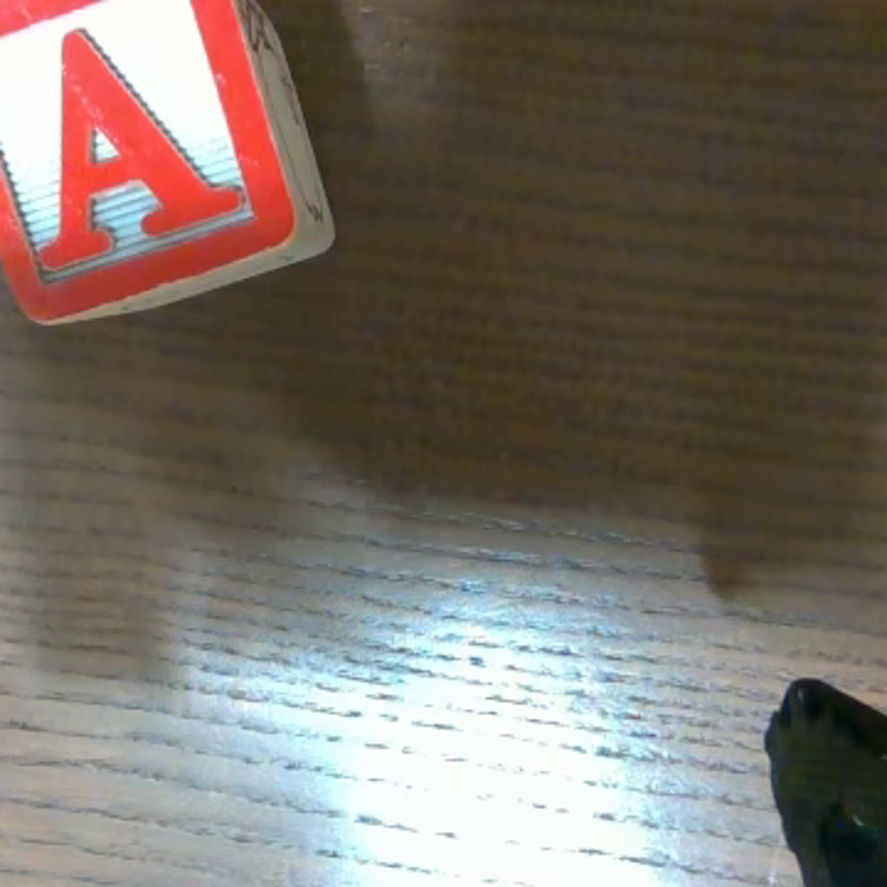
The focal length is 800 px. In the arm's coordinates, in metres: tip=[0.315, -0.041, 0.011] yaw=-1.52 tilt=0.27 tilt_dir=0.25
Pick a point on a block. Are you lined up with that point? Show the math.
Block: at (126, 151)
Spot straight below the gripper: (372, 644)
Offset right in the picture ≈ -0.022 m
Offset up in the picture ≈ 0.064 m
Picture right, in the arm's axes = (cos(yaw), sin(yaw)) = (cos(-1.52), sin(-1.52)) = (0.051, -0.999)
Picture up, in the arm's axes = (-sin(yaw), cos(yaw)) = (0.999, 0.051)
Move = offset right × picture right + offset up × picture up = -0.022 × (0.051, -0.999) + 0.064 × (0.999, 0.051) = (0.063, 0.025) m
Target = tip + move = (0.315, -0.041) + (0.063, 0.025) = (0.378, -0.016) m
Distance to move = √(0.063² + 0.025²) = 0.068 m
Lined up (within 0.02 m)? 0.068 ≥ 0.02, so no
